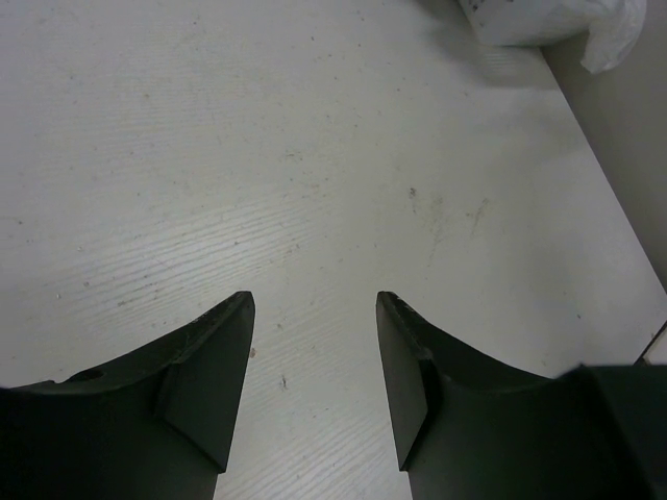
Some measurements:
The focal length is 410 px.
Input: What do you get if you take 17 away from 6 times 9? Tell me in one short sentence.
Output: Six times nine minus 17 is 37.
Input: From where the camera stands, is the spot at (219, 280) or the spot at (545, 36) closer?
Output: The spot at (219, 280).
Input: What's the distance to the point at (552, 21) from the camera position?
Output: 45.4 cm.
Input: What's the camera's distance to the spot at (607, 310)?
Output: 46.8 cm.
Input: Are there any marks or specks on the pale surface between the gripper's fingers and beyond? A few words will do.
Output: Yes, several small ones
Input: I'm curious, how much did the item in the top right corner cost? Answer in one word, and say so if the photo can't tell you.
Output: Unknown
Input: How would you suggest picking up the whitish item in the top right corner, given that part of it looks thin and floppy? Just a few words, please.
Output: Gently, with a light grip
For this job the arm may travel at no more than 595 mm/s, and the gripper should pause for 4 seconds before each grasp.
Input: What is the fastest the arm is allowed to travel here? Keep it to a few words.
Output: 595 mm/s
